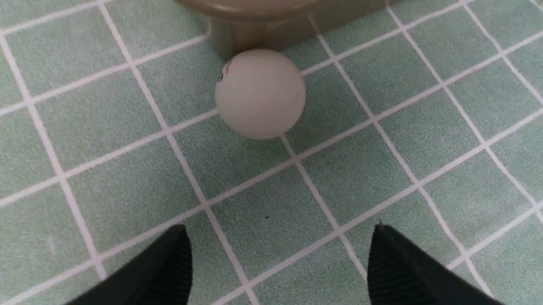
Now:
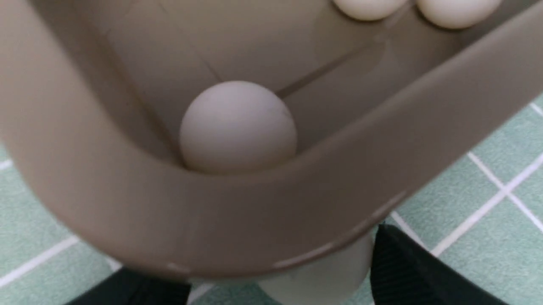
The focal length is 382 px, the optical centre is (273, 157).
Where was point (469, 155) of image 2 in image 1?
[421, 54]
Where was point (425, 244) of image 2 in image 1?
[372, 110]
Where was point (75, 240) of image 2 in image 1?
[118, 70]
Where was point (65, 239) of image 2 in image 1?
[111, 68]
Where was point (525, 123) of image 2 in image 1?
[472, 38]
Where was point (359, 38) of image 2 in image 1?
out of view
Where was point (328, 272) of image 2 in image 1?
[293, 95]
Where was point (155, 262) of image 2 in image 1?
on the gripper
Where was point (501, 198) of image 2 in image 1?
[438, 87]
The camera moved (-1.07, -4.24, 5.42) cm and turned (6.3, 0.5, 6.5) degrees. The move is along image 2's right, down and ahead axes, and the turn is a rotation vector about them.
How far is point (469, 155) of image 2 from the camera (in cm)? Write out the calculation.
Same point in image 1: (421, 54)
Lens distortion: small
Corrected for the turn = (421, 54) rotated by (-6.3, -0.5, -6.5) degrees = (404, 83)
Parallax in y = 83 - 155 = -72 px
Pixels from centre = 83 - 157 = -74 px
Depth = (focal length * move down - pixels from centre * move ahead) / parallax = (382 * (-4.24) - (-74) * 5.42) / (-72) = (-1619.68 - (-401.08)) / (-72) = -1218.6 / (-72) = 16.9 cm
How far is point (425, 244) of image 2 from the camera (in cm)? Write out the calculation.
Same point in image 1: (372, 110)
Lens distortion: small
Corrected for the turn = (372, 110) rotated by (-6.3, -0.5, -6.5) degrees = (364, 142)
Parallax in y = 142 - 244 = -102 px
Pixels from centre = 142 - 157 = -15 px
Depth = (focal length * move down - pixels from centre * move ahead) / parallax = (382 * (-4.24) - (-15) * 5.42) / (-102) = (-1619.68 - (-81.3)) / (-102) = -1538.38 / (-102) = 15.1 cm
